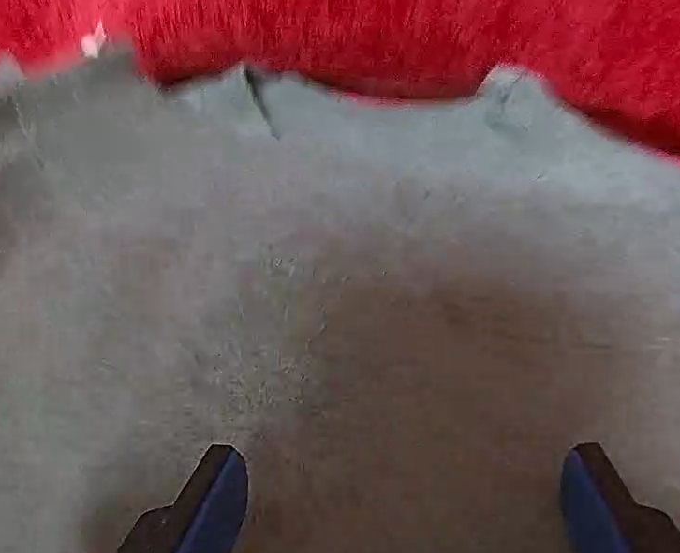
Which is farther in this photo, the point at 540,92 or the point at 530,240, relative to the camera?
the point at 540,92

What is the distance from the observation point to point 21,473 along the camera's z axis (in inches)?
5.20

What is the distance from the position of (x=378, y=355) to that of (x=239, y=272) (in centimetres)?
5.6

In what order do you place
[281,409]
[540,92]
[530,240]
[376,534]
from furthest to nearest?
1. [540,92]
2. [530,240]
3. [281,409]
4. [376,534]

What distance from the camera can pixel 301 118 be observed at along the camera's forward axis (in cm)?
26.9

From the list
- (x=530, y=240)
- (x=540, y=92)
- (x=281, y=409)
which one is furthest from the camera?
(x=540, y=92)

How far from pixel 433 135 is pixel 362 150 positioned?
0.03m

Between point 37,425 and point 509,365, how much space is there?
0.433ft

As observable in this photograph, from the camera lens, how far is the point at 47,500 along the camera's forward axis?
4.96 inches

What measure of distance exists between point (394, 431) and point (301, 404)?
0.03 m

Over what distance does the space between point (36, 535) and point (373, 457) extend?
0.290ft

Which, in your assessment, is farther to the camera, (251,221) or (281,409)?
(251,221)

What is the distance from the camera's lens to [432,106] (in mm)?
261

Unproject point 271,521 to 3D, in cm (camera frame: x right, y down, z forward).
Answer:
(-1.7, 5.6, 12.4)

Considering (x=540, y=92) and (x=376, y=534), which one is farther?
(x=540, y=92)

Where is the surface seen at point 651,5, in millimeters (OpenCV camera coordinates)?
(107, -99, 167)

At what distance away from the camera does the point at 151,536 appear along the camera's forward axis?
0.09m

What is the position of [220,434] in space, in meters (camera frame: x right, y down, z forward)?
(-0.031, 0.039, 0.140)

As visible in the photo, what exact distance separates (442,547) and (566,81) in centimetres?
18.3

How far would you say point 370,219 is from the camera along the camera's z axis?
203mm

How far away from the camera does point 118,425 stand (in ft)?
0.47

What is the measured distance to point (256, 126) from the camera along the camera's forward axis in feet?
0.88

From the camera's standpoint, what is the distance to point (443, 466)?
0.13 m
